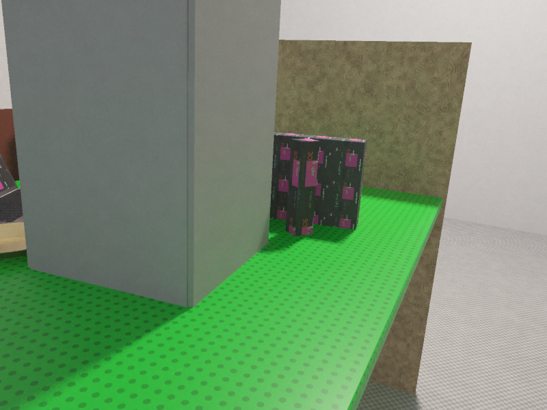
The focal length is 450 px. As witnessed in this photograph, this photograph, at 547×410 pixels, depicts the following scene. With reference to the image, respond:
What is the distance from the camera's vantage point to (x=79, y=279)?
0.698m

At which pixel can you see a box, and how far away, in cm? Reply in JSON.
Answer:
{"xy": [301, 186], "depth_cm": 92.7}

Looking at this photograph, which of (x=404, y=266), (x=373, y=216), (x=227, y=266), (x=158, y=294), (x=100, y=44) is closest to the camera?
(x=100, y=44)

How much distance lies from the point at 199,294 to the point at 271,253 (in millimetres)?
230

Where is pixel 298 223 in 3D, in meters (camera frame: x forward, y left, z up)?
(0.948, -0.053, -0.040)

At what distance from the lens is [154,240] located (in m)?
0.629

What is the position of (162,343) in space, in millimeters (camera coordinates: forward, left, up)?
(547, 136, -169)

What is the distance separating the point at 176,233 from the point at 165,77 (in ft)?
0.675

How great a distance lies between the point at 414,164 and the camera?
1.382 metres

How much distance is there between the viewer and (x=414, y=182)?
54.87 inches

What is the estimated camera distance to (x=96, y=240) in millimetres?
667

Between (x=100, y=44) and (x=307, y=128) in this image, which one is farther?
(x=307, y=128)

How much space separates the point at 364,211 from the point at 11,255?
802 mm

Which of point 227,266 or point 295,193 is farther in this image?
point 295,193

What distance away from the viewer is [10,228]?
86.3 cm

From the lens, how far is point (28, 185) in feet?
2.260

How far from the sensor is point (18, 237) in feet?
2.796

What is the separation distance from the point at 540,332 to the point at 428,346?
1.893 ft
